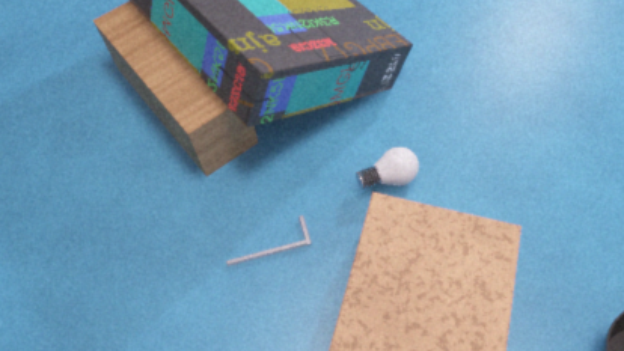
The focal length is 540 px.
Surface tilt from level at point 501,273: 0°
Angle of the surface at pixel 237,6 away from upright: 64°
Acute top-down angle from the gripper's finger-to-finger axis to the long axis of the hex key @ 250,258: 15°
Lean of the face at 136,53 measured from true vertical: 90°
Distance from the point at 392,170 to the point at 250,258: 0.097 metres
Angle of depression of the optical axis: 58°
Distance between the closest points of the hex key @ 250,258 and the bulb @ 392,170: 0.038 metres
